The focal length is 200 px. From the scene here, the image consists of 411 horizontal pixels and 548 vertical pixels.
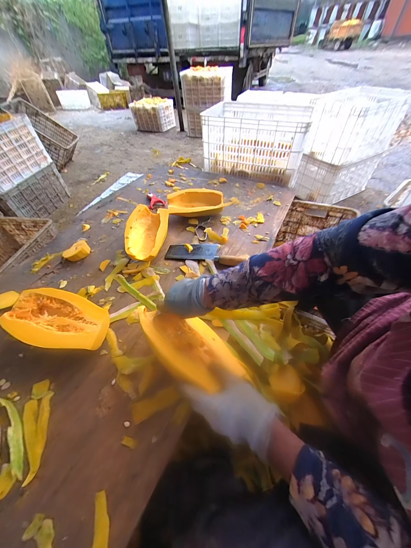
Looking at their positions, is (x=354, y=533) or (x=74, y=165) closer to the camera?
(x=354, y=533)

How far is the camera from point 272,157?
998 millimetres

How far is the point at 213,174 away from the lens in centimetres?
104.5

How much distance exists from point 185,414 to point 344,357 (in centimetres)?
31.8

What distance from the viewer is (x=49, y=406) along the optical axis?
413mm

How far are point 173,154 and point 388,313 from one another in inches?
96.45

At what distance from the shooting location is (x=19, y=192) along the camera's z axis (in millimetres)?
1344

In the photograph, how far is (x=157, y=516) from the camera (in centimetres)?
52.8

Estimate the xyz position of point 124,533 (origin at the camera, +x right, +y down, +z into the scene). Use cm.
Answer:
(-11.9, 38.3, 29.9)

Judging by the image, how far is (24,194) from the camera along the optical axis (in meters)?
1.386

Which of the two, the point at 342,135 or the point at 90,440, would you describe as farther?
the point at 342,135

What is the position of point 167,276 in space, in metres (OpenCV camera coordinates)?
(-0.118, 0.008, 0.627)

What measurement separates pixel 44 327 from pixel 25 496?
0.281 metres

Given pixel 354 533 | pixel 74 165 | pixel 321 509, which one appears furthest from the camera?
pixel 74 165

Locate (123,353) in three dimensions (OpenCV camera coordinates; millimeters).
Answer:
(-192, 184, 471)

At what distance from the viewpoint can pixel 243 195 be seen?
35.69 inches

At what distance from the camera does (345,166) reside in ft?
4.115

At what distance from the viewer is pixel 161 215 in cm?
71.7

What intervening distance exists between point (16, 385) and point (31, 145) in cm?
166.4

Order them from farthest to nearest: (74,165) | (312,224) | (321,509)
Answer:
(74,165), (312,224), (321,509)

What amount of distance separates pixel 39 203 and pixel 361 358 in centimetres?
200.5

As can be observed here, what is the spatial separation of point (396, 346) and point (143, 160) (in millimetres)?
2556

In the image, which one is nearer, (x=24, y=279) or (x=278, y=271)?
(x=278, y=271)
